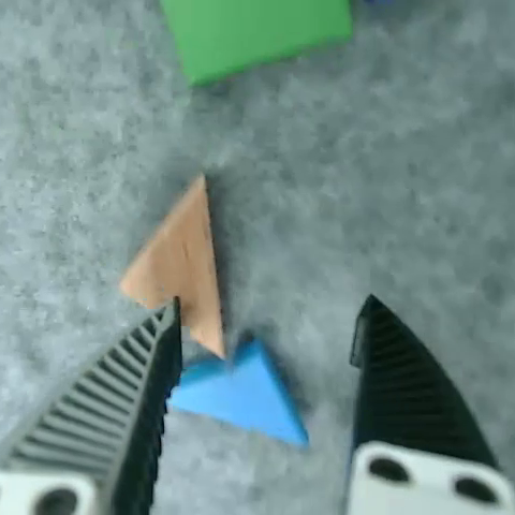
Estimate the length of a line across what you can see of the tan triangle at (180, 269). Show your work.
Actual span ≈ 2.3 cm
Edges: (123, 276), (216, 265)
Span in pixels = sqrt((216 - 123)^2 + (276 - 265)^2) = 94 px
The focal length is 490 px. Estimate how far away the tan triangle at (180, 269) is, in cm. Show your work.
Depth = focal length * actual span / span in pixels = 490 * 2.3 / 94 = 12.0 cm
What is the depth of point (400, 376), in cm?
9.4
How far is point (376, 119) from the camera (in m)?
0.107
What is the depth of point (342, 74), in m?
0.103
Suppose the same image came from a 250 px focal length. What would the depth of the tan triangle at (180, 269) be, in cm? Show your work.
Depth = focal length * actual span / span in pixels = 250 * 2.3 / 94 = 6.1 cm
